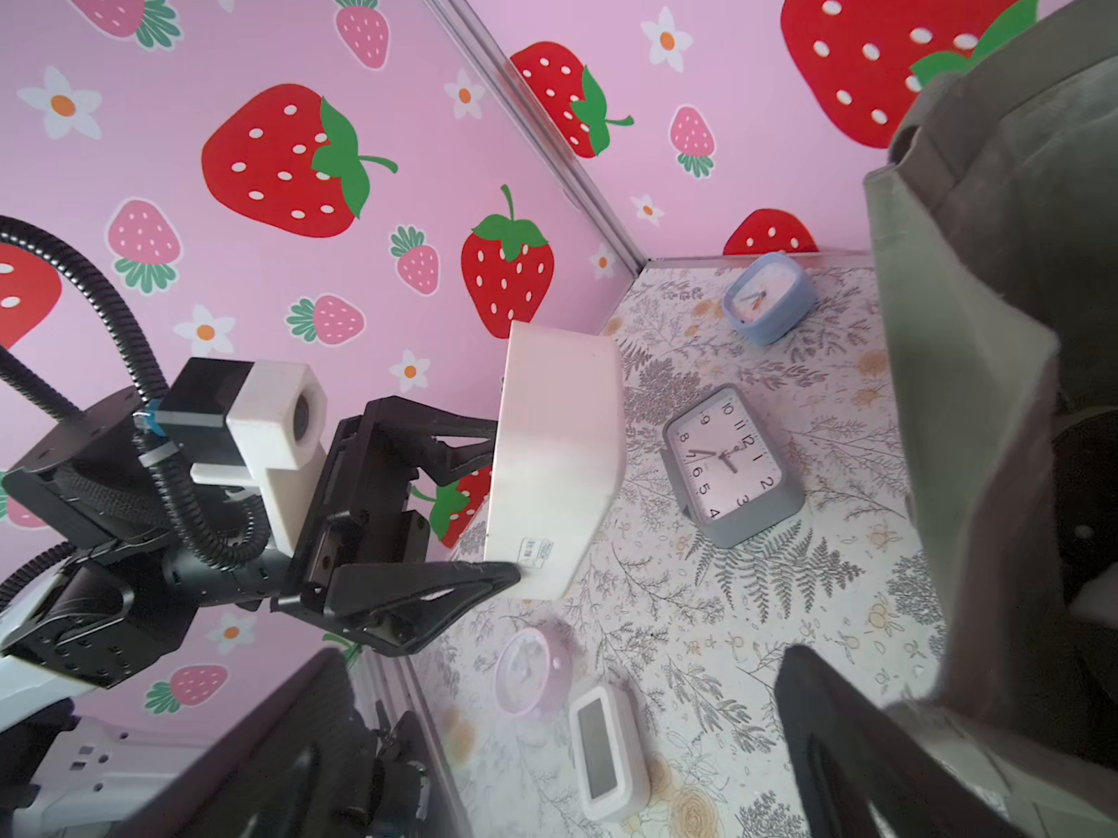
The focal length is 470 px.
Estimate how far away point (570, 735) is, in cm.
43.0
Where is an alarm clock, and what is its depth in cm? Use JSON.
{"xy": [737, 490], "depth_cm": 45.5}
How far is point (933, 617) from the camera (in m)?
0.33
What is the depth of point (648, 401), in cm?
65.0
